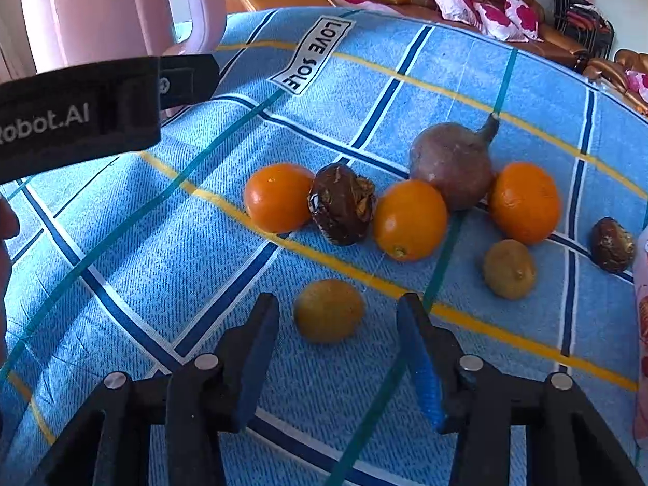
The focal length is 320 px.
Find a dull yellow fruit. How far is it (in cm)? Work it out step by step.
Position in the image: (327, 306)
Edges: (293, 311), (364, 311)
Span in pixels = 364 - 293 = 71 px
Real span ≈ 2.7 cm
Depth = focal length · real span / span in pixels = 320 · 2.7 / 71 = 12.2 cm
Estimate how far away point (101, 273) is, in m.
0.131
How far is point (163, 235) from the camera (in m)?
0.152
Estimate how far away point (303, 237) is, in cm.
15.9
